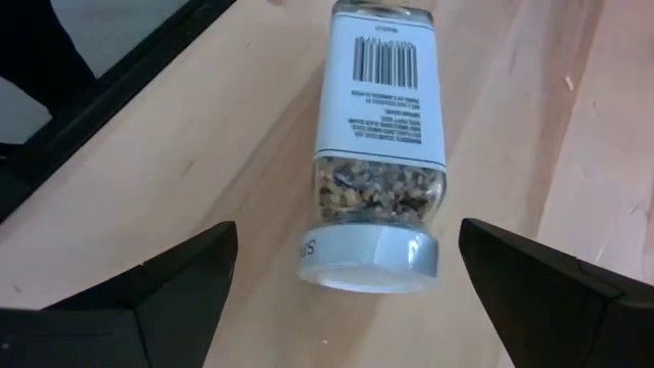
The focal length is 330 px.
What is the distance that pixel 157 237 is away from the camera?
0.418 ft

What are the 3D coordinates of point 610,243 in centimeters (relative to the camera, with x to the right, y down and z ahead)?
(12.1, 2.6, 14.0)

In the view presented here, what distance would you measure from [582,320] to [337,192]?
63 mm

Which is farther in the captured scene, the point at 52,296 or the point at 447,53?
the point at 447,53

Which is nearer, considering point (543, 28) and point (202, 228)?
point (202, 228)

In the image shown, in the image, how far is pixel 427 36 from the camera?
12.3cm

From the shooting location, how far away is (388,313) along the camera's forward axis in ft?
0.40

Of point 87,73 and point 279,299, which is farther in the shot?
point 87,73

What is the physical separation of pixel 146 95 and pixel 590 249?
0.21 metres

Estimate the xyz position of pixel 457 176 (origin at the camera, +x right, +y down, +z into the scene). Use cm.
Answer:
(5.8, -0.3, 14.7)

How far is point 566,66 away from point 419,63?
120 mm

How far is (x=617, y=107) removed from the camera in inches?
6.72

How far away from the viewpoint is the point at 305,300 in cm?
12.2

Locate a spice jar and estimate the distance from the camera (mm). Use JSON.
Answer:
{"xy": [378, 153], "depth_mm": 98}

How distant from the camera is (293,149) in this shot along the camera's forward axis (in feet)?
0.48

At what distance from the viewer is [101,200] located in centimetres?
13.2

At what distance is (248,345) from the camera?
11.5 centimetres

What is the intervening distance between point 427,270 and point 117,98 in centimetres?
15.1
